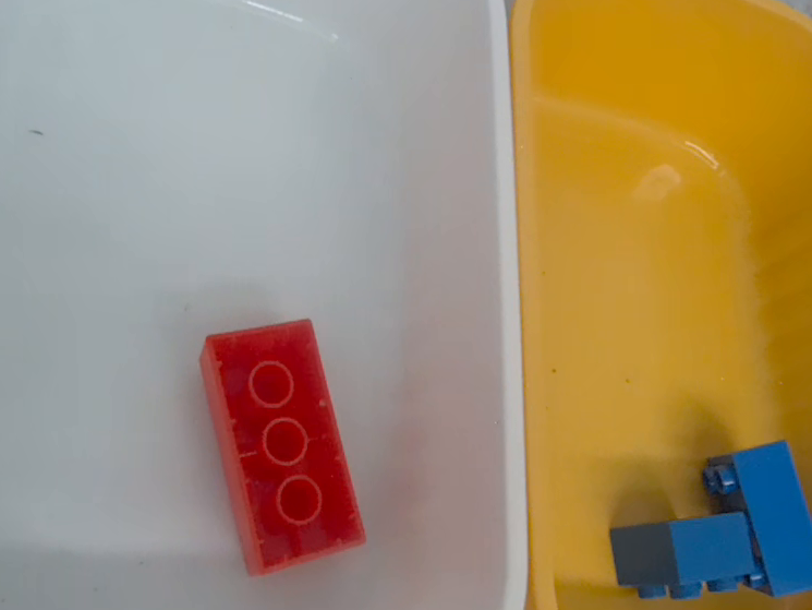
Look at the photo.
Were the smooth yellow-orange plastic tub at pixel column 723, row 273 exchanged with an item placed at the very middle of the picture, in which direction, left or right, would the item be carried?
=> right
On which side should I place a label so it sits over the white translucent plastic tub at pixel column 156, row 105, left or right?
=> left
